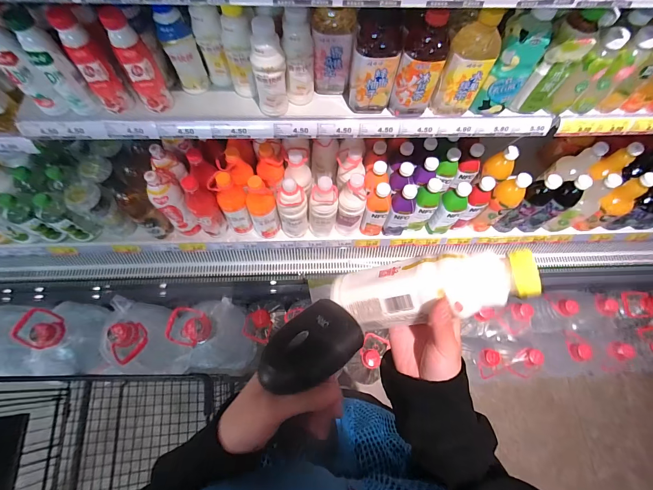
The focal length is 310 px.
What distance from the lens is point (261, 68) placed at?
2.026ft

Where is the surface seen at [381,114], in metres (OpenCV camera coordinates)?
(0.134, -0.318, 0.759)

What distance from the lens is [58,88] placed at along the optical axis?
0.650 metres

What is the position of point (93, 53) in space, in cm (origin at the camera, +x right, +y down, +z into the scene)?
(-45.9, -37.6, 61.5)

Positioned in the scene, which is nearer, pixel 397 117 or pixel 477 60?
pixel 477 60

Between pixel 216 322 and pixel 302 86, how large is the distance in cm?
83.4

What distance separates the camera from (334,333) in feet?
0.877

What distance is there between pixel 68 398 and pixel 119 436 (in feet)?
0.654

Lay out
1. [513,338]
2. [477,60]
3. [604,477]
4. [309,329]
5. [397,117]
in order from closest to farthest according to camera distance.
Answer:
[309,329] → [477,60] → [397,117] → [513,338] → [604,477]

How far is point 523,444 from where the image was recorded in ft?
4.161

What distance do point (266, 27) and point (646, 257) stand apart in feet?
5.316

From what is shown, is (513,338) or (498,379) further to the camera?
(498,379)

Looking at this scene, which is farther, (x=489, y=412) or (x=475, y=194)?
(x=489, y=412)

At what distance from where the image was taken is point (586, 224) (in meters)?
1.135

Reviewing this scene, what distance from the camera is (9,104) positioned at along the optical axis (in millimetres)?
711

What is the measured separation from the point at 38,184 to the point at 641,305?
7.131 feet

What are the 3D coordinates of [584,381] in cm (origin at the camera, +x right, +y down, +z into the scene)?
(112.6, 59.6, 136.2)

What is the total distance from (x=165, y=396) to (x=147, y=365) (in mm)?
147

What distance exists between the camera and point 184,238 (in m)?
1.132

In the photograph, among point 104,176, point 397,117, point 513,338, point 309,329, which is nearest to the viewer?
point 309,329

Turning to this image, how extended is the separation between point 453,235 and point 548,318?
567 mm

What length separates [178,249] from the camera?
112.3cm

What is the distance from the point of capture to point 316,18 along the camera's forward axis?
2.016ft
